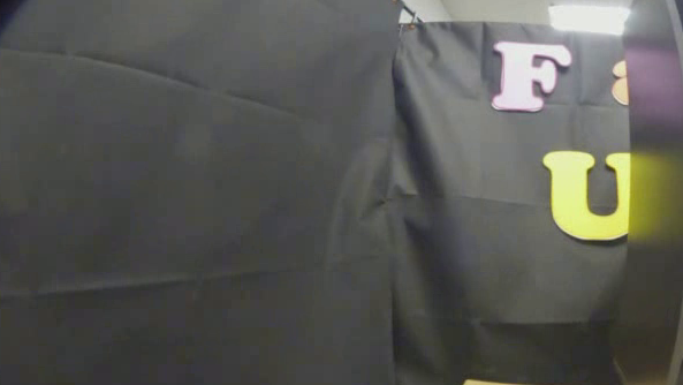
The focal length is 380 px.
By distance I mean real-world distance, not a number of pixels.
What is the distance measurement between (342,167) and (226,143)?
0.379 metres

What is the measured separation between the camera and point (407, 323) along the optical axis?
3.421 ft

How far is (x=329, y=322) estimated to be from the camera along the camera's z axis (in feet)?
2.918

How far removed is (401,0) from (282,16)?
0.750 meters

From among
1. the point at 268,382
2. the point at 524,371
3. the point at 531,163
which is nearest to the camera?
the point at 268,382

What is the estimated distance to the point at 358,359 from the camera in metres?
0.932

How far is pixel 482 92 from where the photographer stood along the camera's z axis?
1.194m

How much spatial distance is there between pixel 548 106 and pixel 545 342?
0.903 m

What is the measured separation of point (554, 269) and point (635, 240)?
1.256ft

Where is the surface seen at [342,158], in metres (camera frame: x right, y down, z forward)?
(0.001, -0.105, 1.015)

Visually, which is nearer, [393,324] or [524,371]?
[524,371]

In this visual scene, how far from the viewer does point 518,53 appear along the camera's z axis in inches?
47.26

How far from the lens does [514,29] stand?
124.5 centimetres

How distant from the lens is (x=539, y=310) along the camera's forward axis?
0.873 m

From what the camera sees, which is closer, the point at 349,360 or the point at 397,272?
the point at 349,360

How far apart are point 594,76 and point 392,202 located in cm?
91.3

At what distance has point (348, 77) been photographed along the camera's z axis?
1.064 m

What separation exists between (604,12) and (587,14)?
15.7 cm

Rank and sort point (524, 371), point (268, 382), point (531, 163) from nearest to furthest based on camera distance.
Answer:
point (268, 382) → point (524, 371) → point (531, 163)

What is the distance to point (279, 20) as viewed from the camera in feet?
2.737

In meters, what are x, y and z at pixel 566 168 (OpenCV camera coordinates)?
(0.688, -0.099, 0.989)

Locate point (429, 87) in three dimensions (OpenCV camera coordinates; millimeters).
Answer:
(286, -430, 1241)
